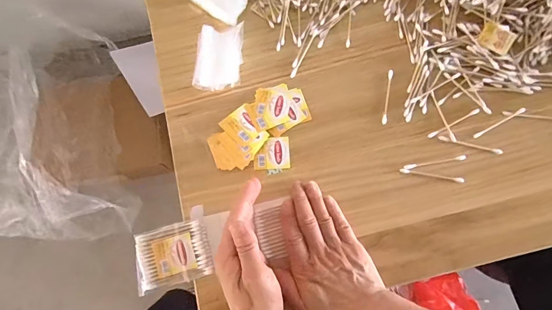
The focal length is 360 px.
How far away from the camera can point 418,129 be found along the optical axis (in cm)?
45.5

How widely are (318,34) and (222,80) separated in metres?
0.145

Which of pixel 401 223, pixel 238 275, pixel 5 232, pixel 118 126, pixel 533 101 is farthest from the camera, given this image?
pixel 5 232

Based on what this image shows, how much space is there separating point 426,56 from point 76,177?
39.02 inches

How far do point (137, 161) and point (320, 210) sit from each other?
84.1cm

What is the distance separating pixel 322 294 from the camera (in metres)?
0.360

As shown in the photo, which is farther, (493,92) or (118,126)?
(118,126)

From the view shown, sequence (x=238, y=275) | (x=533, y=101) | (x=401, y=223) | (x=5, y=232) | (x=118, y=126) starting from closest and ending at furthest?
(x=238, y=275) → (x=401, y=223) → (x=533, y=101) → (x=118, y=126) → (x=5, y=232)

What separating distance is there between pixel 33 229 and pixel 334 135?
1143 millimetres

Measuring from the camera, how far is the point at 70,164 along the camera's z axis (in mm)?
1045

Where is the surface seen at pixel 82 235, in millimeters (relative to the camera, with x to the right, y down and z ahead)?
(-589, 244, 1093)

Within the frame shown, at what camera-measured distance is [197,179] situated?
443 mm

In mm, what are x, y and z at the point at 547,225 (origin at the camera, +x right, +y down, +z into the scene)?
(322, 84, 427)

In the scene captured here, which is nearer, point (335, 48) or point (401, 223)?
point (401, 223)

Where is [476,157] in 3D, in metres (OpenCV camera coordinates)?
(0.248, 0.004, 0.445)

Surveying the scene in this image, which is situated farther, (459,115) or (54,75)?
(54,75)

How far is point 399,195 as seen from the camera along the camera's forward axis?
431 mm

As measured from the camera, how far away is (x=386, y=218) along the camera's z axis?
0.421 metres

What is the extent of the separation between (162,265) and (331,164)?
0.750 ft

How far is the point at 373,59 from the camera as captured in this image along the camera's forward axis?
0.482 metres

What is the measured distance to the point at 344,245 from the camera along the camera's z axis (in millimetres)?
394

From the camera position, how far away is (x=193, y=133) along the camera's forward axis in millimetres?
459

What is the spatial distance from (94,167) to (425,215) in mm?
953
